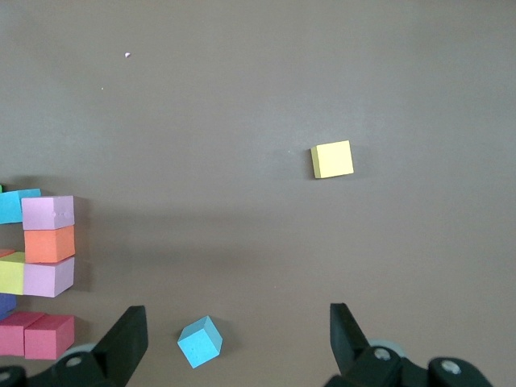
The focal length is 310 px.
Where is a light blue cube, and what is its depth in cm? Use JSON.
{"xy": [199, 342], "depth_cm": 58.8}
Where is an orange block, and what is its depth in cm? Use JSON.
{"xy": [47, 246], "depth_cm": 57.2}
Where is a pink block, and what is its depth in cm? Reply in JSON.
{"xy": [51, 334], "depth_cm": 59.0}
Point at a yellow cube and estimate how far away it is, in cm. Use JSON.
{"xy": [332, 160], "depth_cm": 54.8}
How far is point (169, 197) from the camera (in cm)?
62.5
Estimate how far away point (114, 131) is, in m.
0.616
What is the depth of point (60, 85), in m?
0.611
